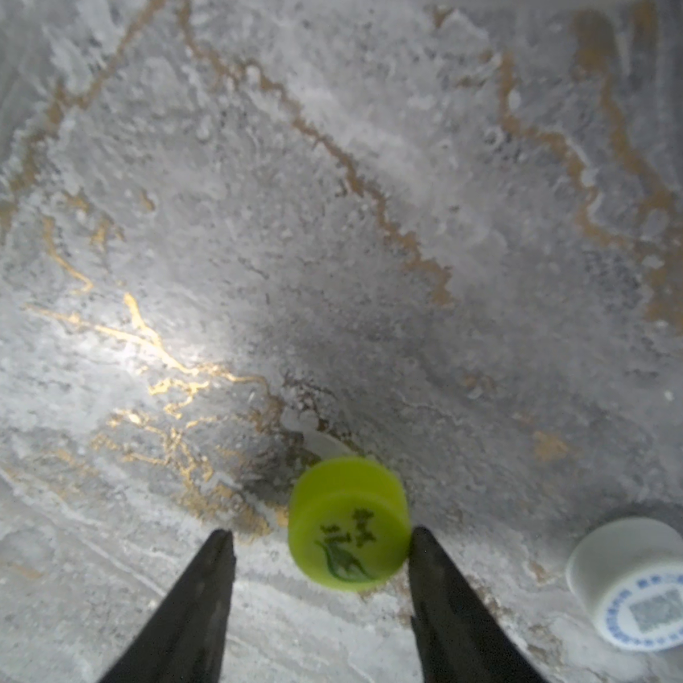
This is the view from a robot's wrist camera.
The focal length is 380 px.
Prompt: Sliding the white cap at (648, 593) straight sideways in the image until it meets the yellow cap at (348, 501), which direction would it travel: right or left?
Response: left

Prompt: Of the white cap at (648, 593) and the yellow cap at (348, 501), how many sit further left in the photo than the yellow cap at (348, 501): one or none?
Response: none

